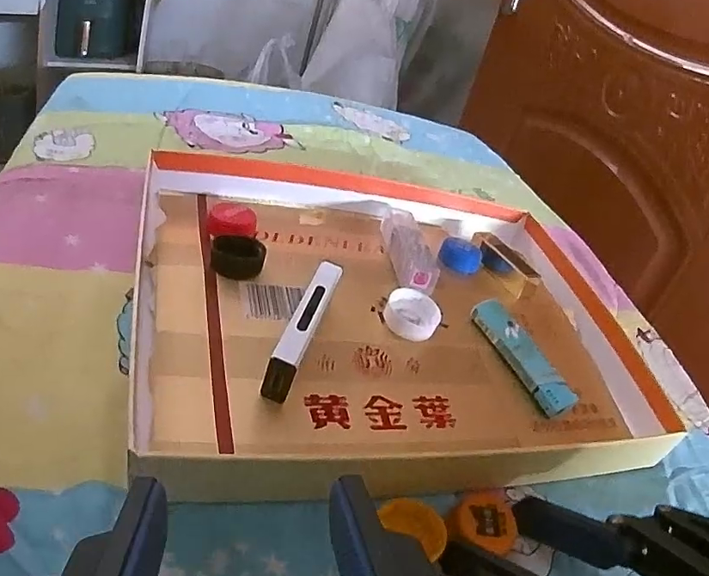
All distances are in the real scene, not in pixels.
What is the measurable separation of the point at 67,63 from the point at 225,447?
1.648 metres

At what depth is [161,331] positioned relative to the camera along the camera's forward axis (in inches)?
9.13

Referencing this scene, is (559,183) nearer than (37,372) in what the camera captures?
No

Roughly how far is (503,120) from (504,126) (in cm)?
1.4

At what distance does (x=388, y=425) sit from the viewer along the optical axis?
0.233 metres

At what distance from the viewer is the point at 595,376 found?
0.323m

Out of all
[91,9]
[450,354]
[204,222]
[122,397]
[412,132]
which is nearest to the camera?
[122,397]

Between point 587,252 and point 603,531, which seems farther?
point 587,252

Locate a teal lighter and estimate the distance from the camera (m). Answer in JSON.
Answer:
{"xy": [524, 356], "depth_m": 0.292}

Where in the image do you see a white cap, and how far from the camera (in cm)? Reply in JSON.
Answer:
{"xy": [414, 313], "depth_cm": 28.4}

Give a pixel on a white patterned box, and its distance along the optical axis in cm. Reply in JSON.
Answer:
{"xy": [301, 330], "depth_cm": 22.5}

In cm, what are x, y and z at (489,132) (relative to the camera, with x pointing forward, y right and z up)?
(107.2, 29.5, 33.1)

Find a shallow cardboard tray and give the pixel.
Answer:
[344, 468]

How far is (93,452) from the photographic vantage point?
17.1 centimetres

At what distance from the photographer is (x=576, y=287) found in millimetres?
367

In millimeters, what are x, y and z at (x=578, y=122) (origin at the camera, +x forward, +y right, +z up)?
(838, 401, 294)

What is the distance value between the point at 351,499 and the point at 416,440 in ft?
0.435

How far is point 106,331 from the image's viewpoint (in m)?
0.221

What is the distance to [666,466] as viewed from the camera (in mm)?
283

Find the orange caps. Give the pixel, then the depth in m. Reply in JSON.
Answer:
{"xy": [485, 519], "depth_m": 0.196}

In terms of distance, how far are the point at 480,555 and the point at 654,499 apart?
6.21 inches

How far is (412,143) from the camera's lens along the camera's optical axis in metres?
0.587
